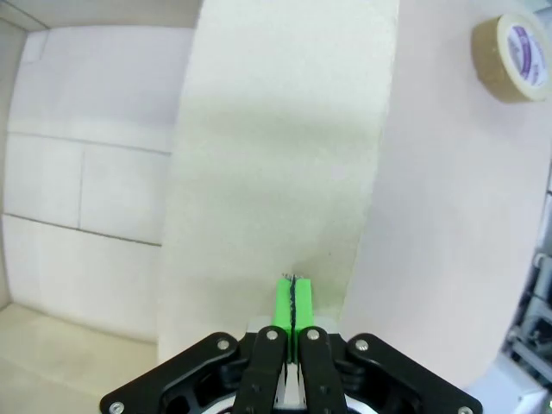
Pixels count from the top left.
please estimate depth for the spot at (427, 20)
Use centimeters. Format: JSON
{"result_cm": 27.6}

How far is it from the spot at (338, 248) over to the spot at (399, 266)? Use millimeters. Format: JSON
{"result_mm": 175}

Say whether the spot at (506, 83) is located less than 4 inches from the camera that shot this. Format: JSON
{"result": false}

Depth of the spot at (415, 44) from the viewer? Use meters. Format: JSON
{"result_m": 0.282}

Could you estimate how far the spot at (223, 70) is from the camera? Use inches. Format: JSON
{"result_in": 6.7}

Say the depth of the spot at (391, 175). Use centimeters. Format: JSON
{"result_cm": 30.8}

